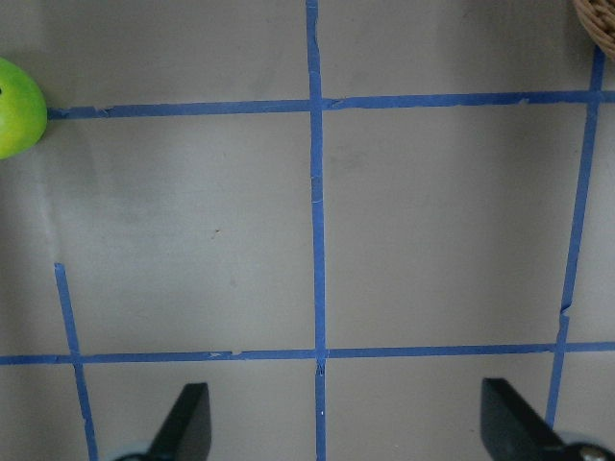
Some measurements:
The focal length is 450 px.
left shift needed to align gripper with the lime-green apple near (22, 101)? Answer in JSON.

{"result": true}

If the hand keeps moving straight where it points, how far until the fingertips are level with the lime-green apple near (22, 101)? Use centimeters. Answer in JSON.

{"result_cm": 18.7}

